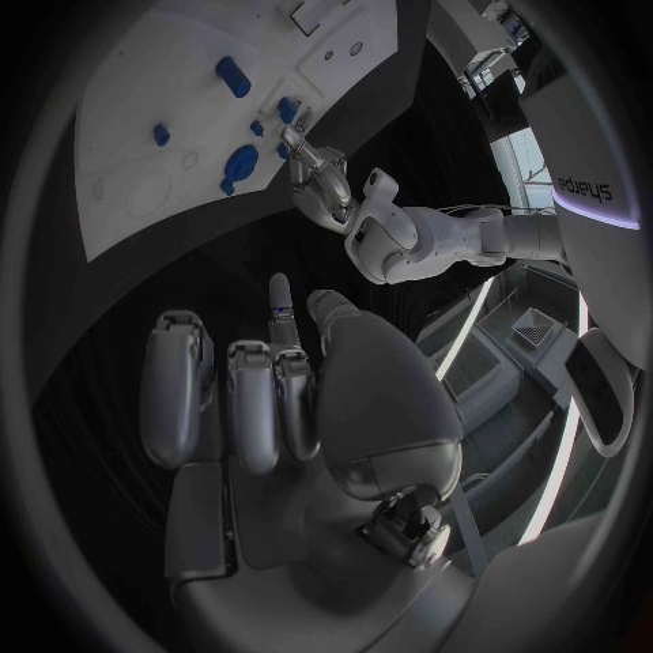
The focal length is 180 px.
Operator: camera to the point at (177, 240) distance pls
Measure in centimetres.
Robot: 27.4 cm
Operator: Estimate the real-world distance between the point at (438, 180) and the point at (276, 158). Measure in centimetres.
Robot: 126.1 cm
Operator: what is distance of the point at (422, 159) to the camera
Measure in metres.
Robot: 0.925 m
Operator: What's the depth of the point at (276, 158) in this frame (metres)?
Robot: 0.314 m
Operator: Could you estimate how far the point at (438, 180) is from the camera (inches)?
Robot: 38.7 in
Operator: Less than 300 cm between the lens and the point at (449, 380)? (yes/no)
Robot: Yes
